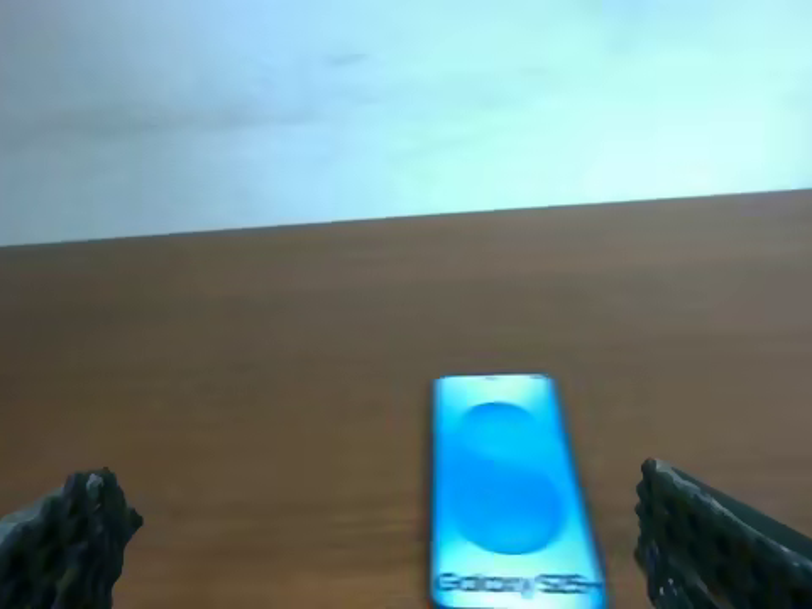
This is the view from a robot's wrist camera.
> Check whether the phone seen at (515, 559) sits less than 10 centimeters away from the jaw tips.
no
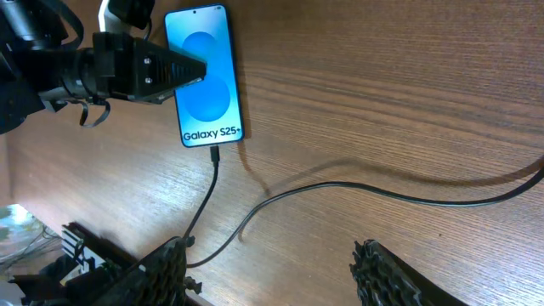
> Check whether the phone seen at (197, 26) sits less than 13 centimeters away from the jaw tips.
no
